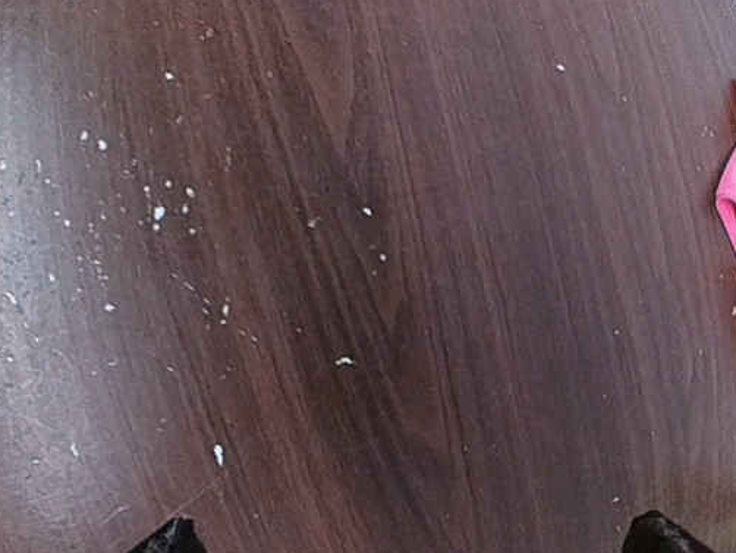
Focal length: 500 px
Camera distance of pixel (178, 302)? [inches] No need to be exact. Roughly 8 in.
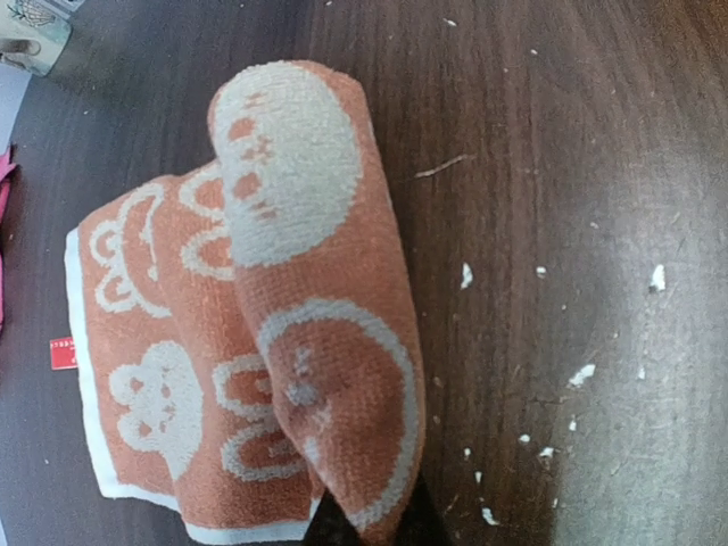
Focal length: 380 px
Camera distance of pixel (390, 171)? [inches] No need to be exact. Roughly 4 in.
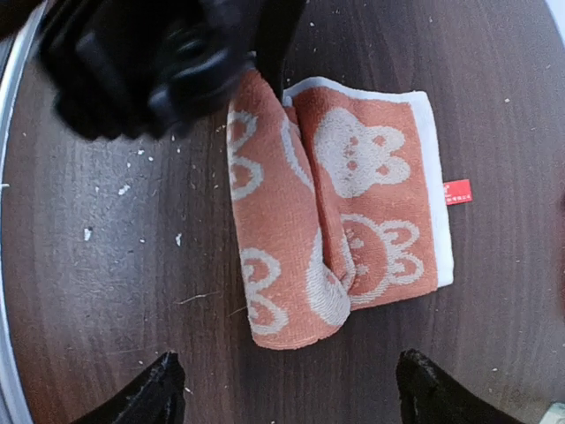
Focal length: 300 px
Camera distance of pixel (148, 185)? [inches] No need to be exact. Roughly 6 in.
